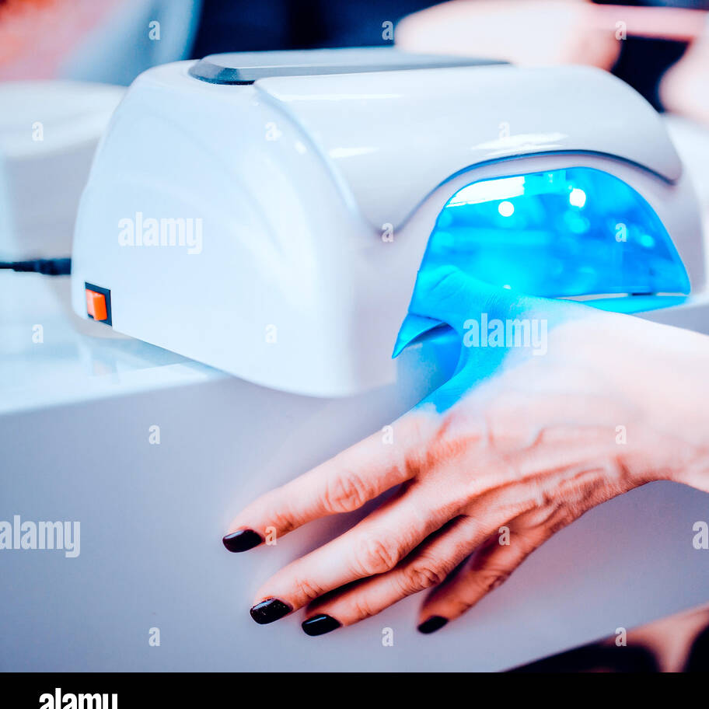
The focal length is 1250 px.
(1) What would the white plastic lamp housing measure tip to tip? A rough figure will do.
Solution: I'd guess 8 in.
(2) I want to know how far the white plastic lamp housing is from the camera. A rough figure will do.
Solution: 16 in or so.
